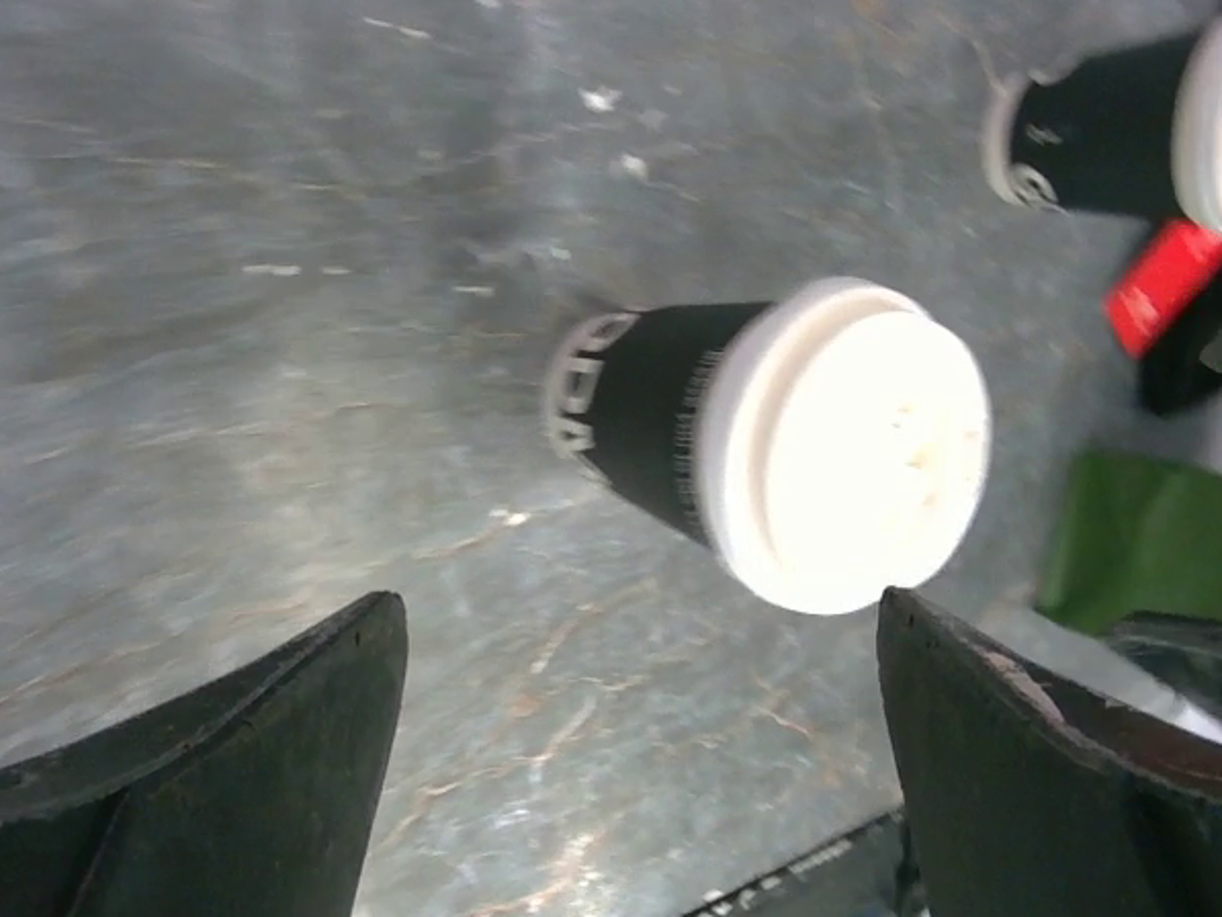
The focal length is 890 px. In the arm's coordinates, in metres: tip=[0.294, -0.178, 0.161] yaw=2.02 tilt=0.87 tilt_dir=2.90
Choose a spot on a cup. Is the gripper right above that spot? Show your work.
Cup: at (1186, 127)
Where the gripper would land: (336, 457)
Gap right in the image: about 0.305 m
Gap up in the image: about 0.107 m
Image right, in the arm's axes = (cos(yaw), sin(yaw)) = (cos(2.02), sin(2.02)) = (-0.434, 0.901)
Image up, in the arm's axes = (-sin(yaw), cos(yaw)) = (-0.901, -0.434)
Move = gap right * image right + gap up * image up = 0.305 * (-0.434, 0.901) + 0.107 * (-0.901, -0.434) = (-0.229, 0.228) m
New position = tip + move = (0.294, -0.178) + (-0.229, 0.228) = (0.065, 0.050) m
Distance to move = sqrt((-0.229)^2 + 0.228^2) = 0.323 m
Lined up (within 0.02 m)? 0.323 >= 0.02, so no
